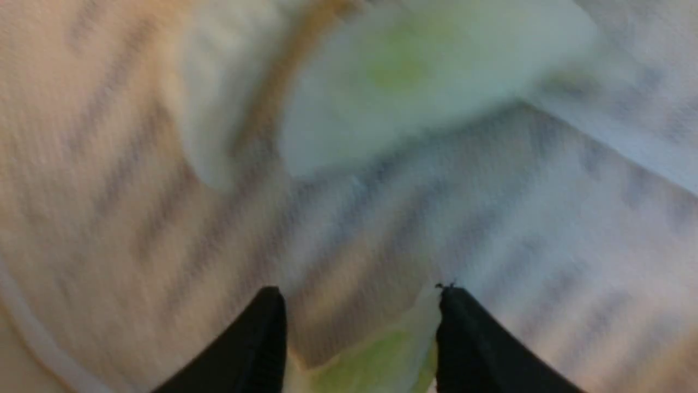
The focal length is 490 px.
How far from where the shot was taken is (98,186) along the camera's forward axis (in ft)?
0.386

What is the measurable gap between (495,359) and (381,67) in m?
0.060

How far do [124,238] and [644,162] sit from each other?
0.129 m

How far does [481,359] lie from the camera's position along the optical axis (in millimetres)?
83

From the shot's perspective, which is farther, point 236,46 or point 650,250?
point 650,250

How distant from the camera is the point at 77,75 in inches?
4.44

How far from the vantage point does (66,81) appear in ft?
0.369

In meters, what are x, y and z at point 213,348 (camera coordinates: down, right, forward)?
(0.025, -0.024, 0.086)

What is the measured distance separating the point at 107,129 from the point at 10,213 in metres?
0.030

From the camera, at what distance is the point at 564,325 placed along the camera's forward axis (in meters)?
0.128

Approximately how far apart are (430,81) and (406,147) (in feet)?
0.063

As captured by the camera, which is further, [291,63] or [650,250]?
[650,250]

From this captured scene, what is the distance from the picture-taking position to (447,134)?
0.120 m

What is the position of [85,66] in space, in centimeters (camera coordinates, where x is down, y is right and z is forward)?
(-3.1, -6.0, 11.3)

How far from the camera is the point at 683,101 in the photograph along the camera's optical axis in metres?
0.119

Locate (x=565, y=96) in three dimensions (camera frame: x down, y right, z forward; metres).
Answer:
(-0.025, 0.051, 0.117)

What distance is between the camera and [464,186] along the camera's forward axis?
0.124 meters

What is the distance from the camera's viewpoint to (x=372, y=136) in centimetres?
10.9

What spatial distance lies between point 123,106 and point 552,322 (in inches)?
4.67

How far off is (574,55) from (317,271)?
78 millimetres
